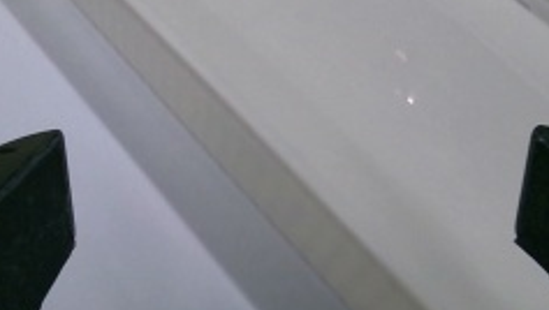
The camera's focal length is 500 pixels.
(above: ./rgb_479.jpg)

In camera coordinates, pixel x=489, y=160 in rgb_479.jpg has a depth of 197 mm.
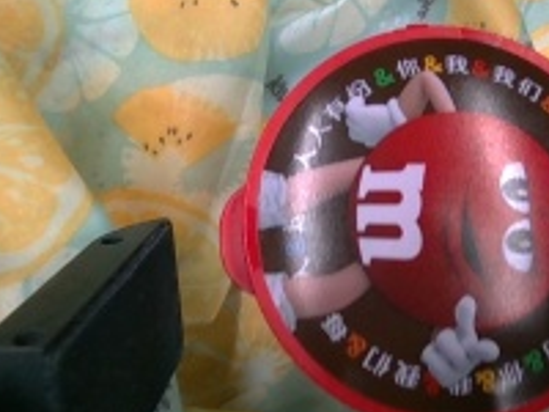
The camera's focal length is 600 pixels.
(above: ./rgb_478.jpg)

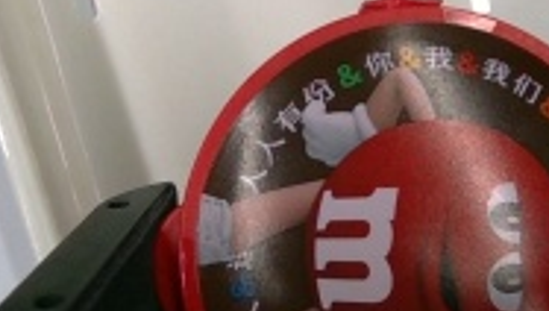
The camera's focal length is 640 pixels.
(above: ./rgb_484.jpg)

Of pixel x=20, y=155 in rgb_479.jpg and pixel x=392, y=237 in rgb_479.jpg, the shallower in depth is pixel x=20, y=155 in rgb_479.jpg.
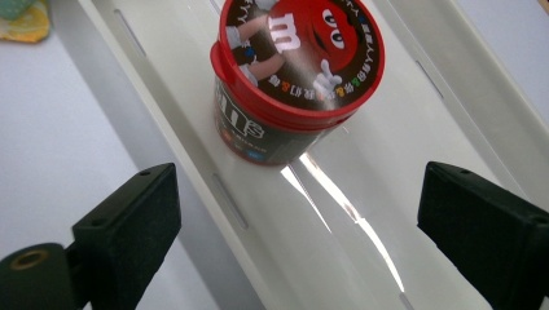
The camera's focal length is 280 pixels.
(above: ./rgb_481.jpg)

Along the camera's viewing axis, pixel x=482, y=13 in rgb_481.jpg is 251 mm out.
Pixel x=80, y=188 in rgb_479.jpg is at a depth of 162 mm.
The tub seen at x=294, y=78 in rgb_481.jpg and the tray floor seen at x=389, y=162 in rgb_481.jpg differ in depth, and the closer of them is the tub.
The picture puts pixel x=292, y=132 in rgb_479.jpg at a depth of 187 mm.
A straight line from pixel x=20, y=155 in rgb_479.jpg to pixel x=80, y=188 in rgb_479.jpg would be 87 mm long.
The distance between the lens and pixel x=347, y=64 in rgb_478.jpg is 94 mm.
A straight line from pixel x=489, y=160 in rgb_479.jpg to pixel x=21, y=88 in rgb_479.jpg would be 177 mm long.
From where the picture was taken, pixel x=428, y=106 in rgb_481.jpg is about 205 mm away.
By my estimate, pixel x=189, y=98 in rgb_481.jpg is 165 mm from the camera.
